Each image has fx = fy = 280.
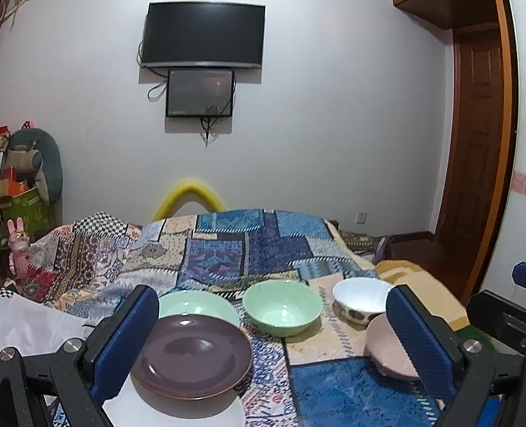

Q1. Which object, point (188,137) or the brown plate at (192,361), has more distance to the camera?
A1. point (188,137)

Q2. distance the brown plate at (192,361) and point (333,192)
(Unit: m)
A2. approx. 1.73 m

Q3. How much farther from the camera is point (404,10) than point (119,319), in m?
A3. approx. 1.50 m

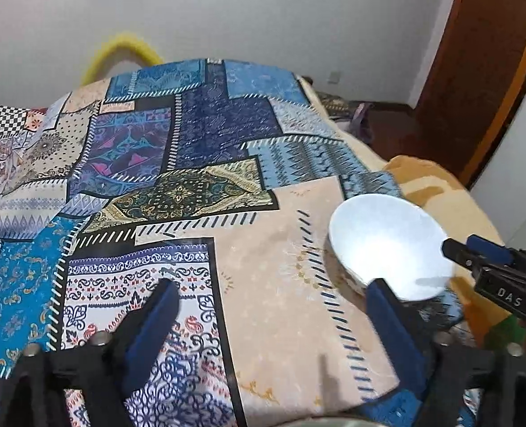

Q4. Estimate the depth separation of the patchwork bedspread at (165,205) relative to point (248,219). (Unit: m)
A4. approx. 0.05 m

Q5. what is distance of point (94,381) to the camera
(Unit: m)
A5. approx. 0.05 m

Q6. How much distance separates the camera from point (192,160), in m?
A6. approx. 0.47 m

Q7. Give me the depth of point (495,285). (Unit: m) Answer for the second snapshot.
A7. approx. 0.14 m

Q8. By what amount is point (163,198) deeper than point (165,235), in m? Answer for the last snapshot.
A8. approx. 0.08 m

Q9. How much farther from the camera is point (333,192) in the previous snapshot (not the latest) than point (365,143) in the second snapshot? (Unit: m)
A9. 0.44 m

